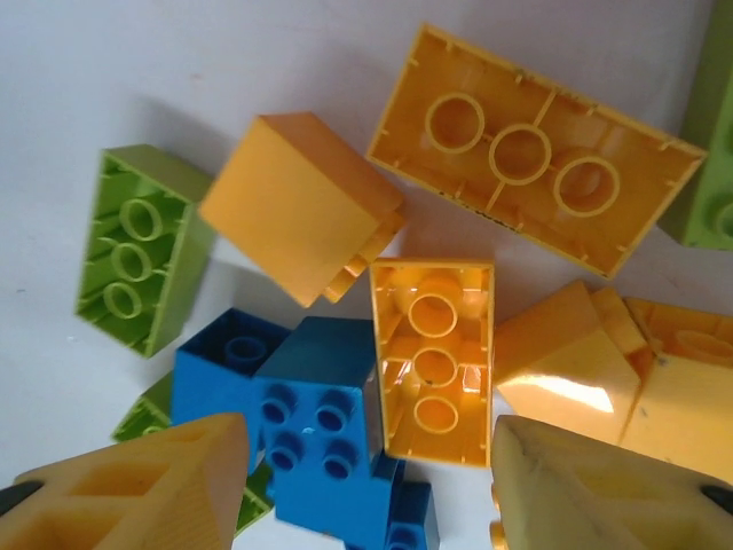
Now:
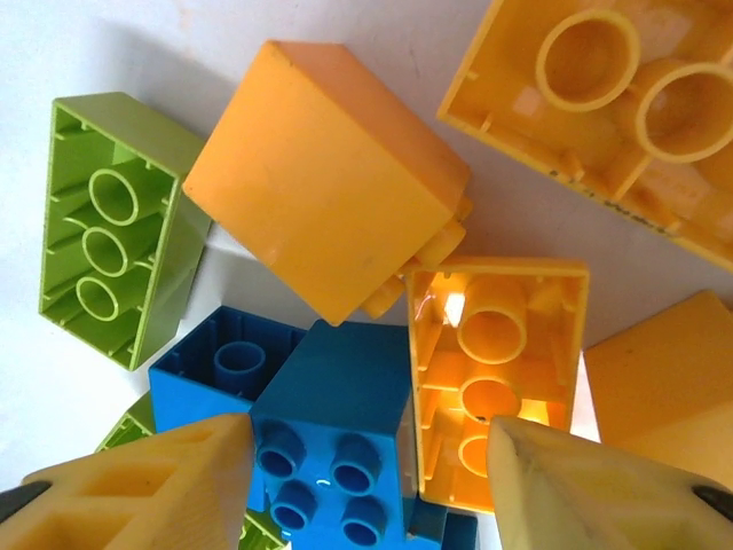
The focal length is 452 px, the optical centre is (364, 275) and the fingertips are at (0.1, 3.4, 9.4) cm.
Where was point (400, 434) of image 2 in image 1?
[366, 388]
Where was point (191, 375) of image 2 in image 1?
[209, 357]
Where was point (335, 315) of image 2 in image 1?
[306, 300]
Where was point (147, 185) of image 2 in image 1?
[165, 209]
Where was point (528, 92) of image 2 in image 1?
[424, 142]
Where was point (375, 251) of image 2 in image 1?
[330, 251]
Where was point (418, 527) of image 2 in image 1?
[380, 472]
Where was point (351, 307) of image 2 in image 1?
[316, 293]
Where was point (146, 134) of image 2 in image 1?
[167, 173]
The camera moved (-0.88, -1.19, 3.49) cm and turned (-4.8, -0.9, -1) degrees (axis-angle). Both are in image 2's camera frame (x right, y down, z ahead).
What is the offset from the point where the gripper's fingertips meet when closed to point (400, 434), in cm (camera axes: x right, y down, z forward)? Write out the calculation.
Same point in image 1: (366, 388)
Lens distortion: small
With the camera's turn undone = (366, 388) rotated by (4.8, 0.9, 1) degrees = (371, 349)
Parallax in y = 349 - 434 = -85 px
Pixels from centre = 349 - 275 = 74 px
Depth = (focal length * move down - pixels from centre * move ahead) / parallax = (452 * (-1.19) - 74 * 3.49) / (-85) = (-537.88 - 258.26) / (-85) = -796.14 / (-85) = 9.4 cm
Right of the camera = (x - centre x) * depth / focal length = (400 - 364) * 9.4 / 452 = 0.7 cm
Down from the camera = (y - centre y) * depth / focal length = (434 - 275) * 9.4 / 452 = 3.3 cm
Offset = (right, down, depth) - fingertips = (0.7, 3.3, 9.4) - (0.1, 3.4, 9.4) = (0.6, -0.1, 0.0) cm
Between the fingers? yes
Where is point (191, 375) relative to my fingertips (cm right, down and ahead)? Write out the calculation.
Same point in image 1: (209, 357)
Lens distortion: small
With the camera's turn undone = (209, 357) rotated by (4.8, 0.9, 1) degrees = (218, 315)
Parallax in y = 315 - 375 = -60 px
Pixels from centre = 315 - 275 = 40 px
Depth = (focal length * move down - pixels from centre * move ahead) / parallax = (452 * (-1.19) - 40 * 3.49) / (-60) = (-537.88 - 139.6) / (-60) = -677.48 / (-60) = 11.3 cm
Right of the camera = (x - centre x) * depth / focal length = (191 - 364) * 11.3 / 452 = -4.3 cm
Down from the camera = (y - centre y) * depth / focal length = (375 - 275) * 11.3 / 452 = 2.5 cm
Offset = (right, down, depth) - fingertips = (-4.3, 2.5, 11.3) - (0.1, 3.4, 9.4) = (-4.4, -0.9, 1.9) cm
Between the fingers? no
